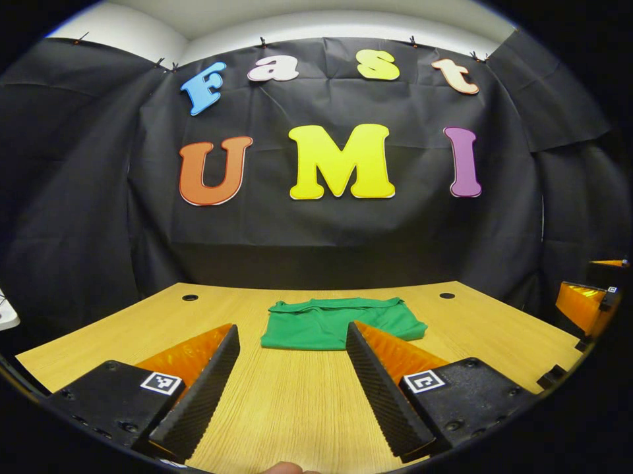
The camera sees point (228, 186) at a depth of 65.9 centimetres.
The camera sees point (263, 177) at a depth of 66.5 centimetres.
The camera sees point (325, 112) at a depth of 63.7 centimetres.
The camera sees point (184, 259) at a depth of 68.3 centimetres.
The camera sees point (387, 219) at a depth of 66.9 centimetres.
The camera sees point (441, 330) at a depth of 37.2 centimetres.
